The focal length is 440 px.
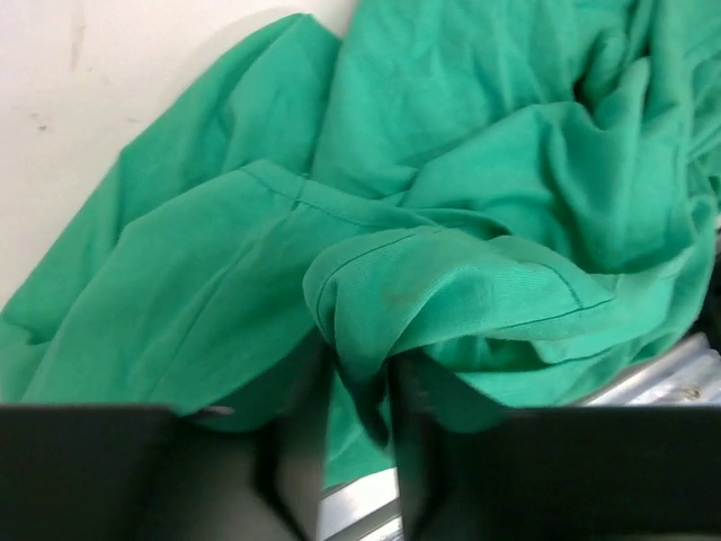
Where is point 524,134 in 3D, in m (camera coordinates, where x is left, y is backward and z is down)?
(-0.070, -0.191, -0.062)

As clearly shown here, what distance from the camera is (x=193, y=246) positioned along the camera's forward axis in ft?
0.58

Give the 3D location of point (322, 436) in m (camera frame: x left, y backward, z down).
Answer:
(0.011, -0.116, 0.042)

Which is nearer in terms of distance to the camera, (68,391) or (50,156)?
(68,391)

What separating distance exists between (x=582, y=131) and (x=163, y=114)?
0.19 m

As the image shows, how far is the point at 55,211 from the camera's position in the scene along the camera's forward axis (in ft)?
0.68

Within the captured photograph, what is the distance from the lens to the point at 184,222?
17.8 centimetres

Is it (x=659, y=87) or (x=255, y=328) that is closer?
(x=255, y=328)

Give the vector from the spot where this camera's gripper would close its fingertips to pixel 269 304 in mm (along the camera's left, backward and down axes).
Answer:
(34, -19, -7)

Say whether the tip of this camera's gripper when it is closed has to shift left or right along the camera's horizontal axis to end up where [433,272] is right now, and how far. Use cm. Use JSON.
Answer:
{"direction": "right", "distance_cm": 2.0}

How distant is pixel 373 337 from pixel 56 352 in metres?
0.14

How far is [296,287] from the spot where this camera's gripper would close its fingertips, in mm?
33

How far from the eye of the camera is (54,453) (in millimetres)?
32

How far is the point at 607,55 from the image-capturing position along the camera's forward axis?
217 millimetres

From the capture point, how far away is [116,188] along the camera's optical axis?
19.7cm

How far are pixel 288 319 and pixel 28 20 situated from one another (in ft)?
0.63

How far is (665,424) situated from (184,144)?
0.686 ft

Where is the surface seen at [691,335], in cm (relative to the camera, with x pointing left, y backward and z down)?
(-20.4, -27.2, 3.6)

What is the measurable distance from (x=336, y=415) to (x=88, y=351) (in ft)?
0.33

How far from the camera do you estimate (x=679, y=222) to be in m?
0.20

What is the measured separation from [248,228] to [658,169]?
0.18m

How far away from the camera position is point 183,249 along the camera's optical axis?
176 mm

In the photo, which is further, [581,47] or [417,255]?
[581,47]

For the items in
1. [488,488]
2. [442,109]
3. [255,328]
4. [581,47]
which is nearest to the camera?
[488,488]

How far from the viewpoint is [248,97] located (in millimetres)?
195

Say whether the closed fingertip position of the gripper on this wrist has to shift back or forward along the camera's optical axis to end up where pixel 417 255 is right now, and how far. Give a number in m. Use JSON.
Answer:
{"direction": "back", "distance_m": 0.028}

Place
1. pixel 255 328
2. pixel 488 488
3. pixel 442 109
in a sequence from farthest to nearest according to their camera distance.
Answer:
pixel 442 109 > pixel 255 328 > pixel 488 488
